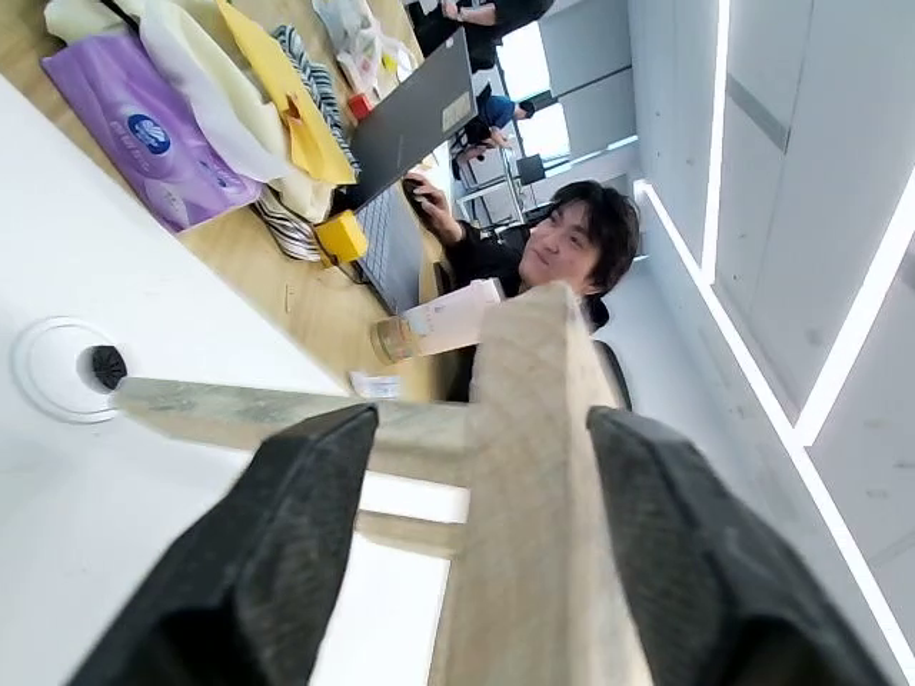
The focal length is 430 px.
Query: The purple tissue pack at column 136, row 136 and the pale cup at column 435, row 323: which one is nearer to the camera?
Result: The purple tissue pack is closer to the camera.
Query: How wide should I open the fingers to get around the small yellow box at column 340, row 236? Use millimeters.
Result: Looks like 50 millimeters.
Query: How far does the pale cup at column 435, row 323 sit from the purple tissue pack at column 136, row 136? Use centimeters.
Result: Approximately 35.4 centimeters.
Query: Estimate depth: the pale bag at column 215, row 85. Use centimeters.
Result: It's 30.2 centimeters away.
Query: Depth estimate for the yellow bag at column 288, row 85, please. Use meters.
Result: 0.413 meters from the camera.
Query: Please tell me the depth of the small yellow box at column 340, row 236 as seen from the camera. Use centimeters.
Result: Approximately 49.7 centimeters.
